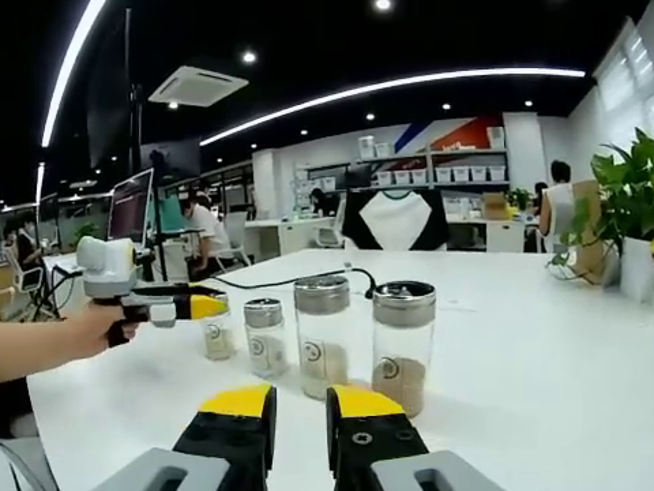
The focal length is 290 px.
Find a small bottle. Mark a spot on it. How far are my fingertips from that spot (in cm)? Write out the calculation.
Where the fingertips would meet: pixel (324, 375), depth: about 12.8 cm
Small bottle: pixel (263, 313), depth: about 31.3 cm
Forward = object depth - fingertip depth = 31.3 - 12.8 = 18.5 cm
Right of the fingertips: about -5.2 cm
Down from the fingertips: about 0.5 cm
Straight-line distance = sqrt(forward^2 + right^2 + down^2) = sqrt(18.5^2 + (-5.2)^2 + 0.5^2) = 19.2 cm
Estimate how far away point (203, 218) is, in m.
2.484
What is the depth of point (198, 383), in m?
0.311
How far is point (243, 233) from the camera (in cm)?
276.7
